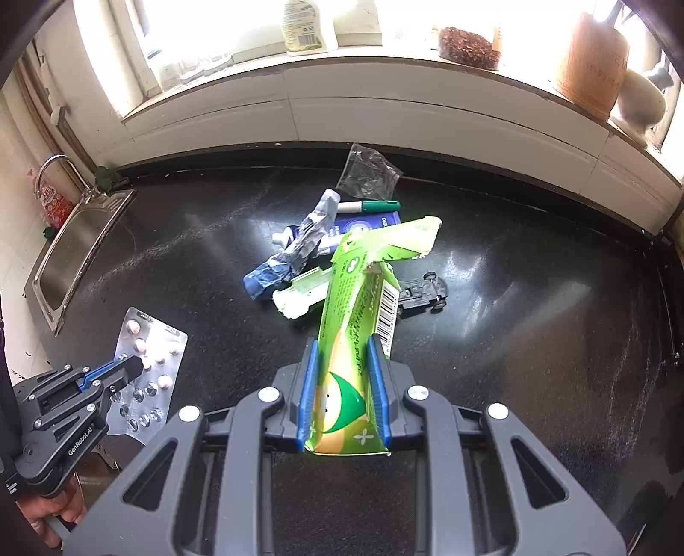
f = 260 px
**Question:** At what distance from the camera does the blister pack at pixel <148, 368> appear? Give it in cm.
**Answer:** From the lens, the blister pack at pixel <148, 368> is about 15.4 centimeters away.

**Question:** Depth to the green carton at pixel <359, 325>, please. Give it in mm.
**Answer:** In this image, the depth of the green carton at pixel <359, 325> is roughly 120 millimeters.

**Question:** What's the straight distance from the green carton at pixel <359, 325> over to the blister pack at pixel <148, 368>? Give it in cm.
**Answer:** In the real scene, the green carton at pixel <359, 325> and the blister pack at pixel <148, 368> are separated by 17.1 centimeters, point to point.

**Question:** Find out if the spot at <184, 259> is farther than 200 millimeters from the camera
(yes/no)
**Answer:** Yes.

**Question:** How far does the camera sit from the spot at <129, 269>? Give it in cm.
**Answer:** The spot at <129, 269> lies at roughly 32.9 centimeters from the camera.

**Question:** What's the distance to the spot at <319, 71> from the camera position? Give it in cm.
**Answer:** Seen from the camera, the spot at <319, 71> lies at a depth of 25.2 centimeters.

